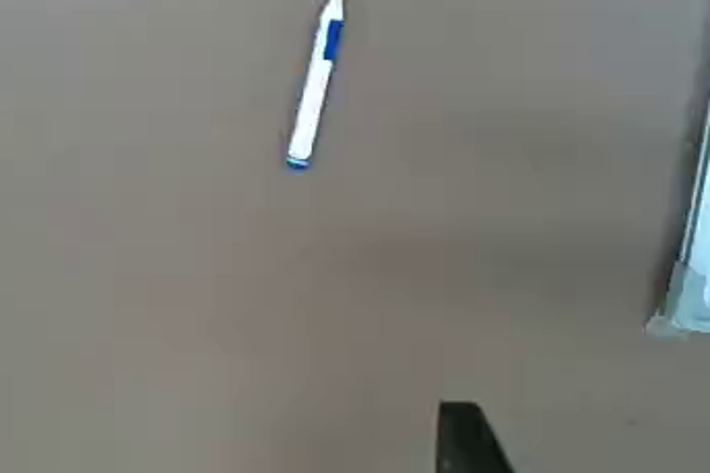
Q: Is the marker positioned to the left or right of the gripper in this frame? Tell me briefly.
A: The marker? right.
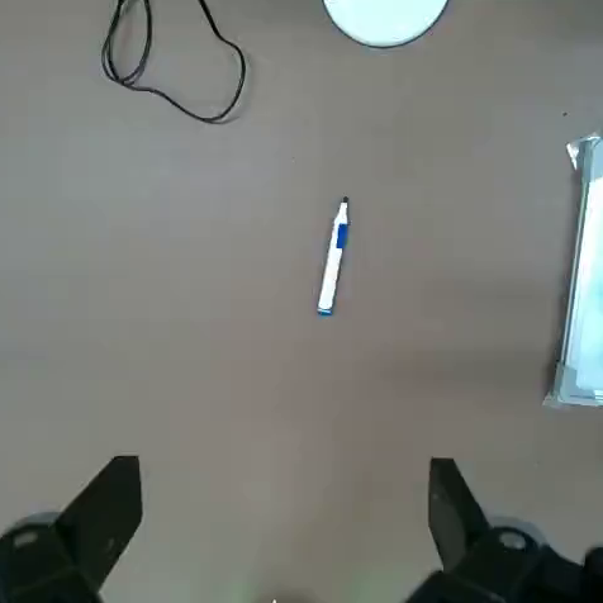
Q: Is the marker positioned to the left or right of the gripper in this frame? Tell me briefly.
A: The marker? right.
